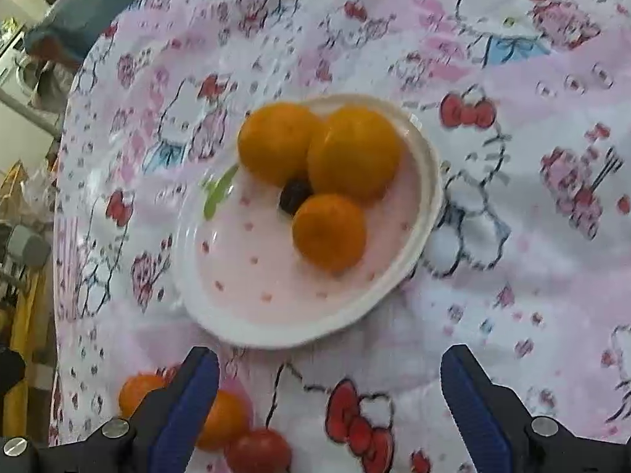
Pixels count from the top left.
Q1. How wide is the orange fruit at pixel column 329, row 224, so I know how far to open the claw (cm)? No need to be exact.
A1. 4

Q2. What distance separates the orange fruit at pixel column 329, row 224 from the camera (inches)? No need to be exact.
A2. 8

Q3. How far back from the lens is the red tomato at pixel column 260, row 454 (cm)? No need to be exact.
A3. 19

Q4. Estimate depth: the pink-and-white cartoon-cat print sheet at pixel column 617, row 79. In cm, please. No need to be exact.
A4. 18

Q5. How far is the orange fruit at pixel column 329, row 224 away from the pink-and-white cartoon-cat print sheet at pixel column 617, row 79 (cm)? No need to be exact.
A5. 21

